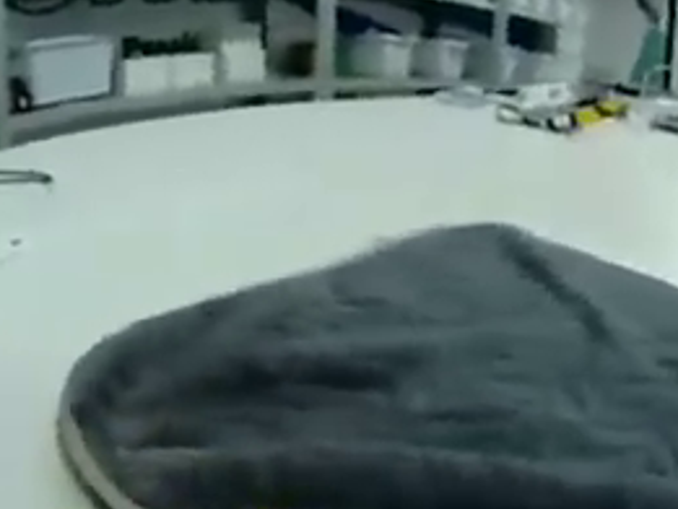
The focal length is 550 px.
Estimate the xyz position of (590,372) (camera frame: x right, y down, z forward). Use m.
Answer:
(0.110, 0.050, 0.219)

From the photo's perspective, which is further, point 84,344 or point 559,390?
point 84,344

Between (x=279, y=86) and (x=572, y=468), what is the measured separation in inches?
100.12

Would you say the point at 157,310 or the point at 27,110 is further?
the point at 27,110

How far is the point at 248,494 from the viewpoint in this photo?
0.154m

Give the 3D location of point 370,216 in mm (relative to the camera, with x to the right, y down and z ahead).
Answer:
(25, -31, 456)

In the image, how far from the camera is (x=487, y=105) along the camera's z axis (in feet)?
4.252

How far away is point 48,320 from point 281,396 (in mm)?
164

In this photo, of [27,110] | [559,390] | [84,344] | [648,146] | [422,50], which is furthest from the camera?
[422,50]

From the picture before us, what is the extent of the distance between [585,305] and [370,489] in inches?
7.29

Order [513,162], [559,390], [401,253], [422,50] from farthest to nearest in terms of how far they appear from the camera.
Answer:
[422,50], [513,162], [401,253], [559,390]

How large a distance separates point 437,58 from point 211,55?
151.6 centimetres

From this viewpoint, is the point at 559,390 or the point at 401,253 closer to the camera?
the point at 559,390

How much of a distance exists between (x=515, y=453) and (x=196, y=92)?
2.446 m

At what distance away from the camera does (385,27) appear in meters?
3.618

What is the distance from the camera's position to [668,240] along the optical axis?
442 mm

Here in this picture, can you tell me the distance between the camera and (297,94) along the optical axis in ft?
9.352

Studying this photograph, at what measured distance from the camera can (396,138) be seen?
81.4 cm

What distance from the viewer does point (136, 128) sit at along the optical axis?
930 millimetres

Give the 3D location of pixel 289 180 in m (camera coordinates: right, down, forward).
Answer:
(-0.051, -0.076, 0.561)

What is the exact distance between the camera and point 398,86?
2938 mm

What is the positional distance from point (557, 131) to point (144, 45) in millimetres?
2242

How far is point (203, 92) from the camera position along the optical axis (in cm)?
238.9
